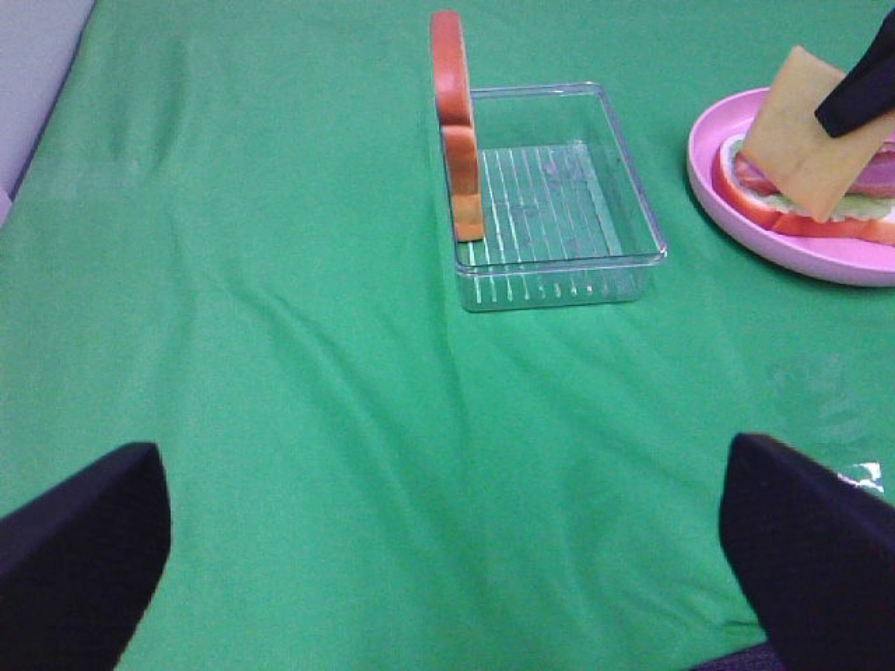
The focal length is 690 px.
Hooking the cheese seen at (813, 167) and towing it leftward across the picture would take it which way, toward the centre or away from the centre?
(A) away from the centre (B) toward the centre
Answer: B
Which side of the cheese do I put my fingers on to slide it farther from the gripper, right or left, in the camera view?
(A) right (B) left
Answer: B
